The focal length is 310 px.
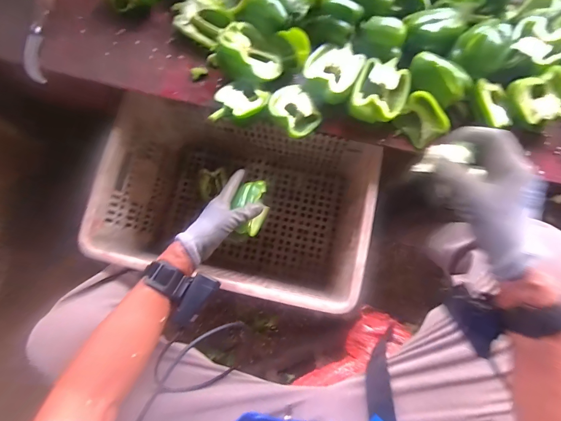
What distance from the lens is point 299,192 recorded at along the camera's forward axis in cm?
92.6

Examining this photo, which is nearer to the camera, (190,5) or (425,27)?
(425,27)

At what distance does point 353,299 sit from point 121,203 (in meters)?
0.58

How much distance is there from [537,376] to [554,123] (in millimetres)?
481

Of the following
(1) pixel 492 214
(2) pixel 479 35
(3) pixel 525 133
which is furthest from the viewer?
(3) pixel 525 133

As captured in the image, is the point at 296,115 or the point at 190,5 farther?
the point at 190,5

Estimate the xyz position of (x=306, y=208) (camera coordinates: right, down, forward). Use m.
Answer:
(0.076, -0.005, 0.913)

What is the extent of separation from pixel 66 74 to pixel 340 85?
90.9 centimetres

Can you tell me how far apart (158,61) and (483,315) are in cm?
68.4

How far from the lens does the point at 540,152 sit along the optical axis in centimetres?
55.0

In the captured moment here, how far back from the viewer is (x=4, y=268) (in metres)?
1.08

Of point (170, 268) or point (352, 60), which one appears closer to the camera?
point (170, 268)

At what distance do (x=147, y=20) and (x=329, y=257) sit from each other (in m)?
0.71

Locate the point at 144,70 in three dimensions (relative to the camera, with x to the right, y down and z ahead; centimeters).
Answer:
(-27.1, -28.0, 62.7)

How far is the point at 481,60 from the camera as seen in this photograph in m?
0.52

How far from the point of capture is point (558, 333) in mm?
278

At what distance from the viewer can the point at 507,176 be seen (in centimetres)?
29.0

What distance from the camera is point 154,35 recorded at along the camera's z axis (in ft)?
2.12

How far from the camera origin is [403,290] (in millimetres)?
852

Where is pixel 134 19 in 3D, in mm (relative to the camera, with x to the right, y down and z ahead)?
(-308, -402, 661)

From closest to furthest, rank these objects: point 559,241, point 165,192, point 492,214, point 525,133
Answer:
point 492,214 < point 559,241 < point 525,133 < point 165,192

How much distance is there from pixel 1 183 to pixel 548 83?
1631 mm

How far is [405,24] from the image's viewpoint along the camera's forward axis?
53.9 cm
